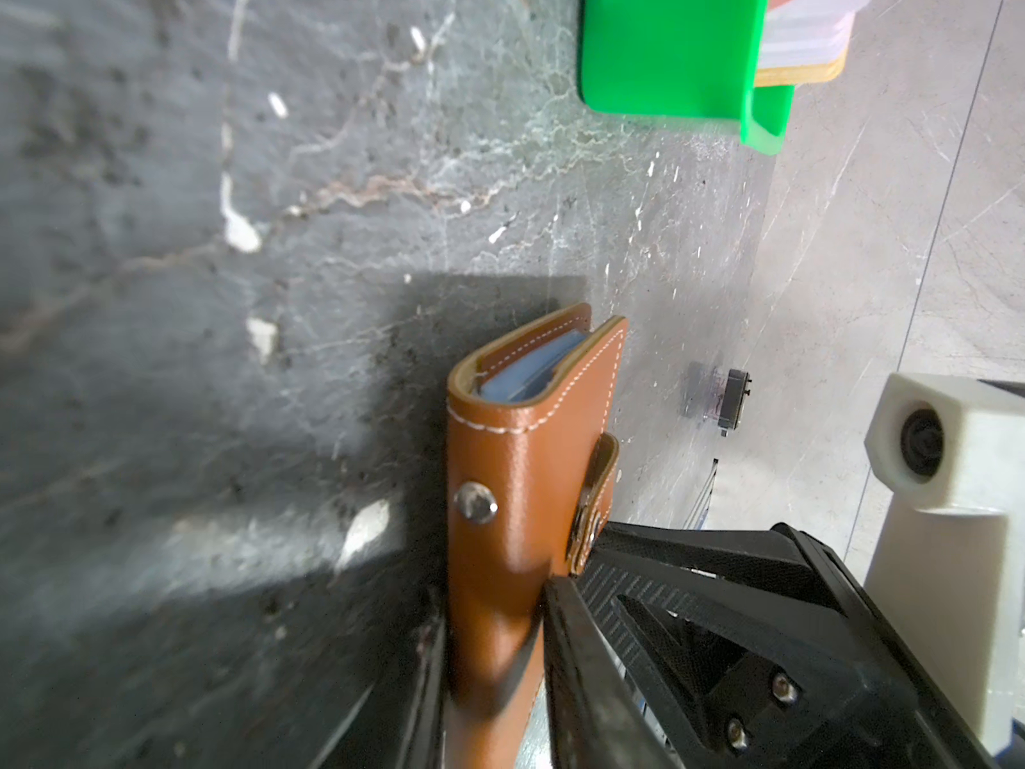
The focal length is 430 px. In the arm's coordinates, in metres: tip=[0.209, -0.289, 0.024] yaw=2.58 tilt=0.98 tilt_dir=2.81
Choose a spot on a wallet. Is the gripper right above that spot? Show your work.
Wallet: at (532, 446)
Where the gripper would land: (496, 612)
Offset right in the picture ≈ -0.008 m (measured in the arm's xy plane; from this camera angle, the point appears right of the landing spot)
Offset up in the picture ≈ 0.043 m
Picture right, in the arm's axes = (cos(yaw), sin(yaw)) = (cos(2.58), sin(2.58)) = (-0.846, 0.533)
Picture up, in the arm's axes = (-sin(yaw), cos(yaw)) = (-0.533, -0.846)
Move = offset right * picture right + offset up * picture up = -0.008 * (-0.846, 0.533) + 0.043 * (-0.533, -0.846) = (-0.016, -0.041) m
Target = tip + move = (0.209, -0.289) + (-0.016, -0.041) = (0.193, -0.330) m
Length of the move = sqrt((-0.016)^2 + (-0.041)^2) = 0.044 m
Lined up (within 0.02 m)? 0.044 >= 0.02, so no
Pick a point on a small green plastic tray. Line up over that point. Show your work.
Small green plastic tray: at (669, 54)
Where the gripper would land: (496, 612)
Offset right in the picture ≈ 0.043 m
Offset up in the picture ≈ 0.108 m
Picture right, in the arm's axes = (cos(yaw), sin(yaw)) = (cos(2.58), sin(2.58)) = (-0.846, 0.533)
Picture up, in the arm's axes = (-sin(yaw), cos(yaw)) = (-0.533, -0.846)
Move = offset right * picture right + offset up * picture up = 0.043 * (-0.846, 0.533) + 0.108 * (-0.533, -0.846) = (-0.094, -0.068) m
Target = tip + move = (0.209, -0.289) + (-0.094, -0.068) = (0.115, -0.357) m
Length of the move = sqrt((-0.094)^2 + (-0.068)^2) = 0.116 m
Lined up before moving (within 0.02 m)? 0.116 >= 0.02, so no
